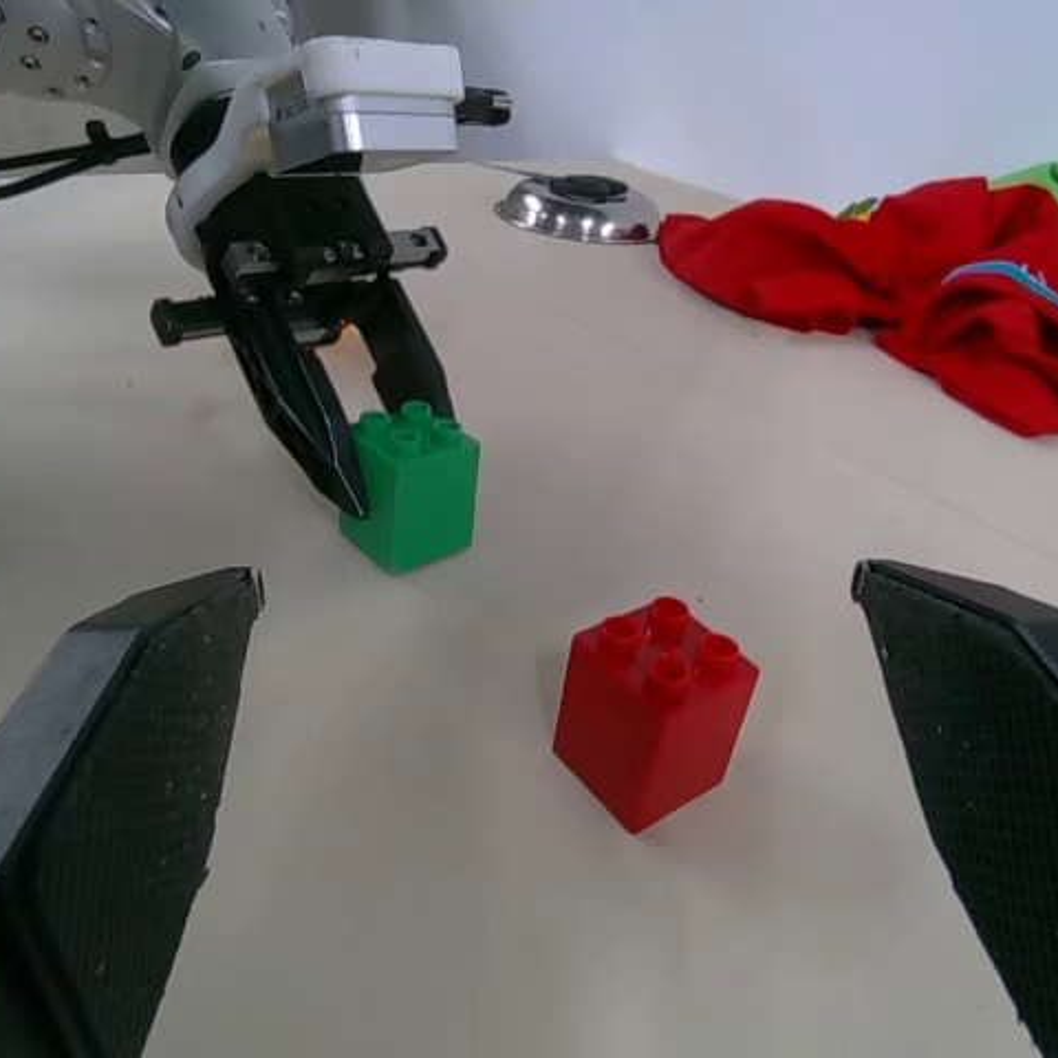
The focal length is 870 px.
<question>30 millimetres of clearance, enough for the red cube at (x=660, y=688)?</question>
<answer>No.</answer>
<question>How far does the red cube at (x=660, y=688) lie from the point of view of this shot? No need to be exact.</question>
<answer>Roughly 182 millimetres.</answer>
